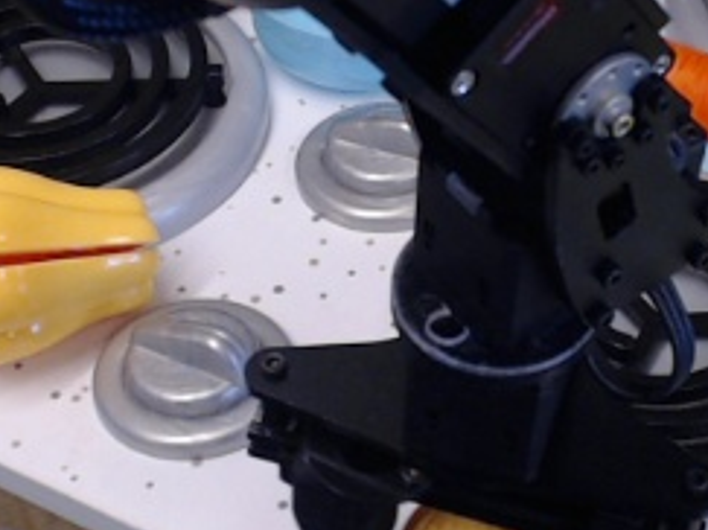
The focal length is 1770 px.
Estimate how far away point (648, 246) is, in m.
0.309
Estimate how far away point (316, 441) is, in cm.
37.5
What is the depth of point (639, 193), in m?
0.294
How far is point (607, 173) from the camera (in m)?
0.282
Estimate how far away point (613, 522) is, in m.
0.368
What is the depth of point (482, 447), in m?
0.350
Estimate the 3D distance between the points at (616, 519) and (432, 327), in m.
0.070
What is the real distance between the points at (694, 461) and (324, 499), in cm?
7.8
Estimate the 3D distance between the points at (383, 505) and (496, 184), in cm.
13.2
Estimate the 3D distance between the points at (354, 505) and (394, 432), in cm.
2.2
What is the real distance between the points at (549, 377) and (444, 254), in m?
0.030
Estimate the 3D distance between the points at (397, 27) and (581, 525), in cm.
16.1
